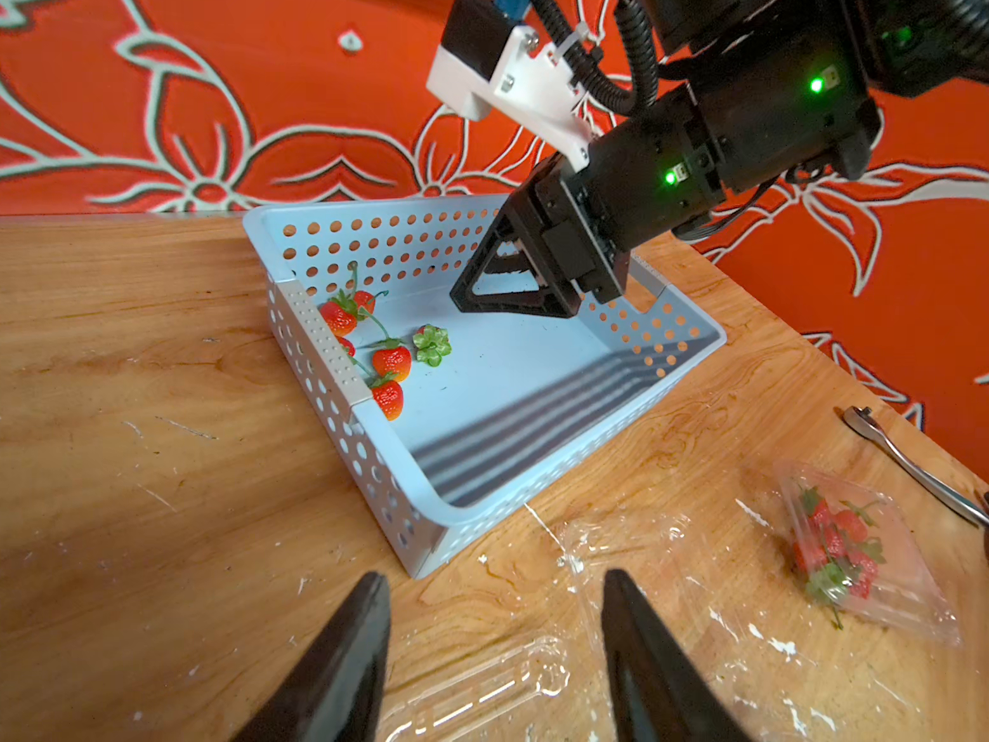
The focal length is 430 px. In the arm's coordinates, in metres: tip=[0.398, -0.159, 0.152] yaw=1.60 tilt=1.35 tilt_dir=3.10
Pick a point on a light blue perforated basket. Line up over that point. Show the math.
Light blue perforated basket: at (541, 386)
Where the gripper would land: (397, 728)
Error right in the picture: about 0.079 m
Error up in the picture: about 0.206 m
Picture right, in the arm's axes = (cos(yaw), sin(yaw)) = (cos(1.60), sin(1.60)) = (-0.029, 1.000)
Picture up, in the arm's axes = (-sin(yaw), cos(yaw)) = (-1.000, -0.029)
Move = error right * picture right + error up * picture up = 0.079 * (-0.029, 1.000) + 0.206 * (-1.000, -0.029) = (-0.208, 0.073) m
Target = tip + move = (0.398, -0.159) + (-0.208, 0.073) = (0.190, -0.086) m
Distance to move = sqrt((-0.208)^2 + 0.073^2) = 0.220 m
Lined up to begin with (within 0.02 m)? 0.220 >= 0.02, so no
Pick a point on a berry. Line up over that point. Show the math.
Berry: at (850, 521)
Where the gripper would land: (397, 728)
Error right in the picture: about 0.296 m
Error up in the picture: about 0.117 m
Picture right, in the arm's axes = (cos(yaw), sin(yaw)) = (cos(1.60), sin(1.60)) = (-0.029, 1.000)
Picture up, in the arm's axes = (-sin(yaw), cos(yaw)) = (-1.000, -0.029)
Move = error right * picture right + error up * picture up = 0.296 * (-0.029, 1.000) + 0.117 * (-1.000, -0.029) = (-0.126, 0.293) m
Target = tip + move = (0.398, -0.159) + (-0.126, 0.293) = (0.272, 0.134) m
Distance to move = sqrt((-0.126)^2 + 0.293^2) = 0.319 m
Lined up to begin with (within 0.02 m)? 0.319 >= 0.02, so no
